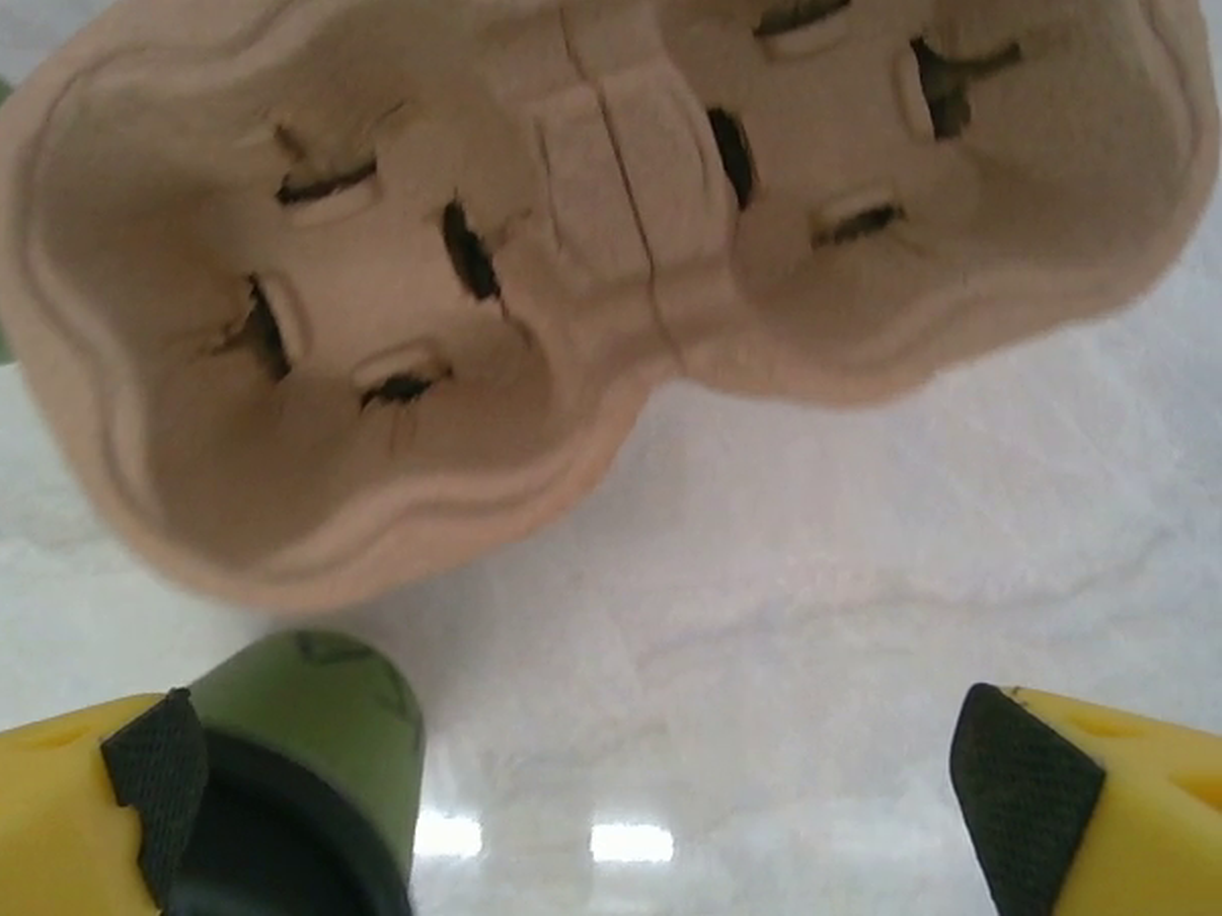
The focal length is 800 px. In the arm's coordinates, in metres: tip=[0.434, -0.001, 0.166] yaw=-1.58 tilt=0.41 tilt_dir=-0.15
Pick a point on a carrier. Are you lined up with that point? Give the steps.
Carrier: pixel (232, 309)
Spot straight below the gripper: (544, 519)
Gap right in the image: about -0.067 m
Gap up in the image: about 0.057 m
Image right, in the arm's axes = (cos(yaw), sin(yaw)) = (cos(-1.58), sin(-1.58)) = (-0.009, -1.000)
Image up, in the arm's axes = (-sin(yaw), cos(yaw)) = (1.000, -0.009)
Move = gap right * image right + gap up * image up = -0.067 * (-0.009, -1.000) + 0.057 * (1.000, -0.009) = (0.058, 0.066) m
Goal = tip + move = (0.434, -0.001) + (0.058, 0.066) = (0.492, 0.065) m
Distance to move = sqrt(0.058^2 + 0.066^2) = 0.088 m
Lined up (within 0.02 m)? 0.088 >= 0.02, so no
